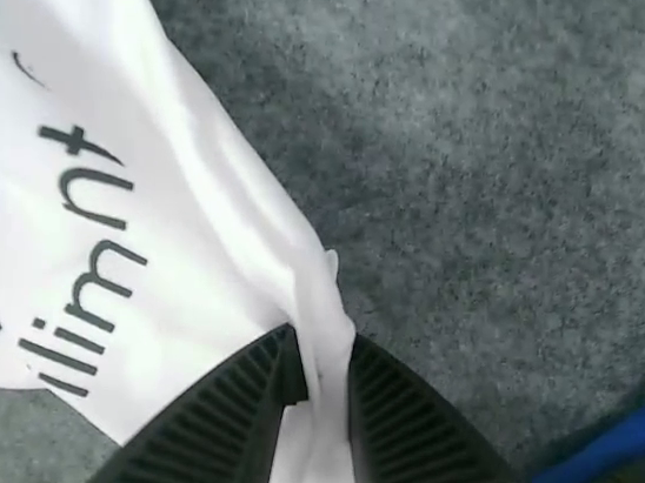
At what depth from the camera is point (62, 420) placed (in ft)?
0.549

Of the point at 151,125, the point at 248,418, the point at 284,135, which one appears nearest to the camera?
the point at 248,418

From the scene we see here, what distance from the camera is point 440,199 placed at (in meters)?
0.174

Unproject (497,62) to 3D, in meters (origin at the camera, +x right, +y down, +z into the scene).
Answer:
(0.057, -0.058, 0.171)

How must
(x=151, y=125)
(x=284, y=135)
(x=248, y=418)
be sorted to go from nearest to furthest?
(x=248, y=418) → (x=151, y=125) → (x=284, y=135)

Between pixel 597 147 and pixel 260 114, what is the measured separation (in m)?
0.114

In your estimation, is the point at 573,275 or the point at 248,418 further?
the point at 573,275

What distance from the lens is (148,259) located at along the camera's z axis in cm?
14.7

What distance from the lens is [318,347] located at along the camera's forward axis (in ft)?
0.420

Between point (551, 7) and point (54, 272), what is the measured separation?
0.172m

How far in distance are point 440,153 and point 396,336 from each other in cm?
6.3

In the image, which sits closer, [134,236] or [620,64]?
[134,236]

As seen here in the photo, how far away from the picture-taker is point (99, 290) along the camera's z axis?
0.151 m

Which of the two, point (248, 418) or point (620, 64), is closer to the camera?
point (248, 418)

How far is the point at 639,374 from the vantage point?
190mm

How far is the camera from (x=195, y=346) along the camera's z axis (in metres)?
0.150

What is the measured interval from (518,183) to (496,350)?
5.8 cm

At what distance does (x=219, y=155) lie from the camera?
0.133 metres

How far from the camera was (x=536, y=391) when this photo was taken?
185mm

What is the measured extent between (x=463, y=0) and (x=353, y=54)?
0.039 meters

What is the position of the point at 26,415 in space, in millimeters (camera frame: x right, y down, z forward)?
(-90, 53, 167)

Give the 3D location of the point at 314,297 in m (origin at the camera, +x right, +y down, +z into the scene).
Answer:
(-0.002, 0.014, 0.131)

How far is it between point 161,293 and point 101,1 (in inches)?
2.90
